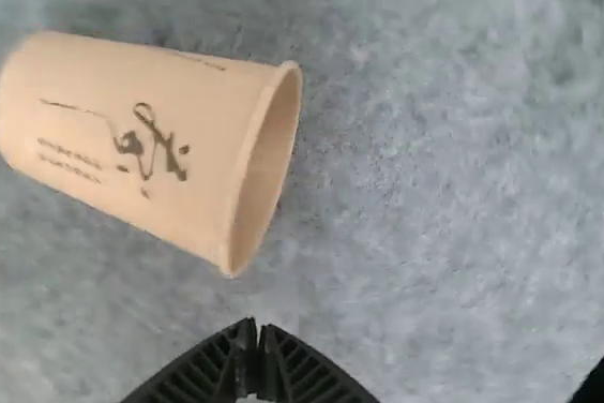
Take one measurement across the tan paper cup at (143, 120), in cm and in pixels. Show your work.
Real size ≈ 5.7 cm
Endpoints: (131, 223), (153, 47)
Size in pixels = √((153 - 131)² + (223 - 47)²) = 177 px
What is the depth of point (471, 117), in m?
0.197
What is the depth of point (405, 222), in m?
0.206
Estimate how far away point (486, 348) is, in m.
0.216
